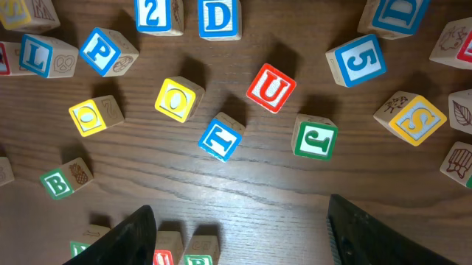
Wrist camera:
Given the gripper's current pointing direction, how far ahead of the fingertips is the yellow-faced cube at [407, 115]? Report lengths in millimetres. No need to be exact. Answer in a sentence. The remaining forward travel before the fingers are even with the yellow-faced cube at [407, 115] is 97 mm.
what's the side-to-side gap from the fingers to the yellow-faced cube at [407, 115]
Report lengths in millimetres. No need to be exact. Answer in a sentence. Measured left/right from the fingertips, the yellow-faced cube at [407, 115] sits 131 mm to the right.
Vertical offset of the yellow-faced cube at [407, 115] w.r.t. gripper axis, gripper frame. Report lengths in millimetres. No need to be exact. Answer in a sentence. To line the gripper up with the yellow-faced cube at [407, 115] in its own frame, it must move 8 mm up.
